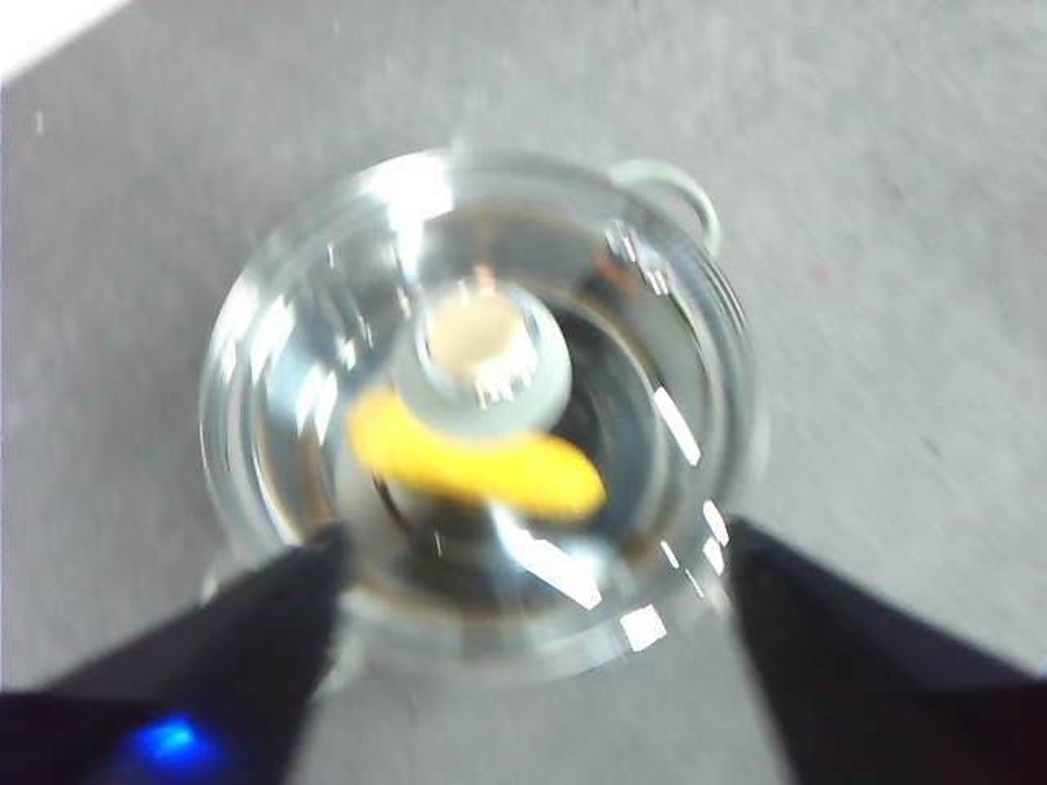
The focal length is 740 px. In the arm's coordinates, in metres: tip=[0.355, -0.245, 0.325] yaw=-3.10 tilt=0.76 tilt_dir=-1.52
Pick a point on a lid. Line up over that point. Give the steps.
Lid: at (476, 411)
Going straight down, the gripper lands at: (543, 636)
Error right in the image ≈ -0.024 m
Error up in the image ≈ 0.078 m
Image right, in the arm's axes = (cos(yaw), sin(yaw)) = (cos(-3.10), sin(-3.10)) = (-0.999, -0.042)
Image up, in the arm's axes = (-sin(yaw), cos(yaw)) = (0.042, -0.999)
Move = error right * image right + error up * image up = -0.024 * (-0.999, -0.042) + 0.078 * (0.042, -0.999) = (0.027, -0.077) m
New position = tip + move = (0.355, -0.245) + (0.027, -0.077) = (0.382, -0.322) m
Length of the move = sqrt(0.027^2 + (-0.077)^2) = 0.082 m
Lined up to begin with (within 0.02 m)? 0.082 >= 0.02, so no
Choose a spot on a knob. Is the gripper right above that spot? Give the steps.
Knob: at (486, 350)
Going straight down, the gripper lands at: (543, 636)
Error right in the image ≈ -0.019 m
Error up in the image ≈ 0.096 m
Image right, in the arm's axes = (cos(yaw), sin(yaw)) = (cos(-3.10), sin(-3.10)) = (-0.999, -0.042)
Image up, in the arm's axes = (-sin(yaw), cos(yaw)) = (0.042, -0.999)
Move = error right * image right + error up * image up = -0.019 * (-0.999, -0.042) + 0.096 * (0.042, -0.999) = (0.023, -0.095) m
New position = tip + move = (0.355, -0.245) + (0.023, -0.095) = (0.378, -0.340) m
Length of the move = sqrt(0.023^2 + (-0.095)^2) = 0.098 m
Lined up (within 0.02 m)? 0.098 >= 0.02, so no
